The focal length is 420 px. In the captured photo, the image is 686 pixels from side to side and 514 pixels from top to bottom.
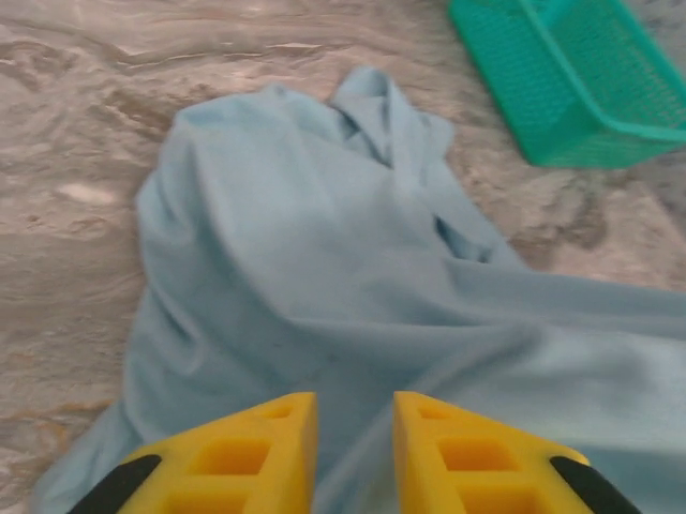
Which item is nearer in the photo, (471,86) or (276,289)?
(276,289)

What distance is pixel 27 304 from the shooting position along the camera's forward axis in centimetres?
23.1

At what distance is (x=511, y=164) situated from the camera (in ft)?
1.583

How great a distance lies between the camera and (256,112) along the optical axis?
308 mm

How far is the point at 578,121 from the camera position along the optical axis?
0.417 m

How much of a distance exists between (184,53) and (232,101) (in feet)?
0.355

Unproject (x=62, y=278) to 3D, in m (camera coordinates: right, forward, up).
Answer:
(-0.167, 0.244, -0.013)

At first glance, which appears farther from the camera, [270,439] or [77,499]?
[77,499]

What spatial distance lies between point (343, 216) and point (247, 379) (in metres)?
0.131

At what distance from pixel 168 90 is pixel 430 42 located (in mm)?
351

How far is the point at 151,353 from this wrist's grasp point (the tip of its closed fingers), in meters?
0.165

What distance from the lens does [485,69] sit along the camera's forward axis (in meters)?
0.532

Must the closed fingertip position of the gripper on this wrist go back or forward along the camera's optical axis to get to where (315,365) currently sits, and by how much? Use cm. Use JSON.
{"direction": "forward", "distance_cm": 14.6}

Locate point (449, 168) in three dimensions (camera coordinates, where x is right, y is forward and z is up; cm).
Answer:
(10.5, 43.3, 9.2)

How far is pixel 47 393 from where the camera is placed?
217mm

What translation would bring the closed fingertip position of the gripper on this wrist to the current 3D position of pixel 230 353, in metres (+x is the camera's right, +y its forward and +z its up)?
(-0.067, 0.141, -0.019)

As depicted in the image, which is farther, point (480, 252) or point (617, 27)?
point (617, 27)

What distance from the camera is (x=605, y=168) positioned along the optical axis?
0.560m

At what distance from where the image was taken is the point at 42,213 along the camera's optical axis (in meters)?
0.256

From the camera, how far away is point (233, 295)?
246mm

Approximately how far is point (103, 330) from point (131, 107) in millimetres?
175

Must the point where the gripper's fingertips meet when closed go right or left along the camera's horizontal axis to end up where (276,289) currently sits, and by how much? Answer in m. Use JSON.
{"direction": "left", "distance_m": 0.045}

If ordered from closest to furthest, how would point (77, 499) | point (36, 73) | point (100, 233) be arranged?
point (77, 499) → point (100, 233) → point (36, 73)

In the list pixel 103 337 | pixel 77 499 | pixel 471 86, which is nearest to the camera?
pixel 77 499

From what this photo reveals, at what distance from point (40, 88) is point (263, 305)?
229 mm

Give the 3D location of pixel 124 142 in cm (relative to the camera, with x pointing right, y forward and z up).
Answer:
(-16.1, 30.1, 8.3)

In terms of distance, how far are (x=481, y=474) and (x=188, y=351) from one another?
19.7cm
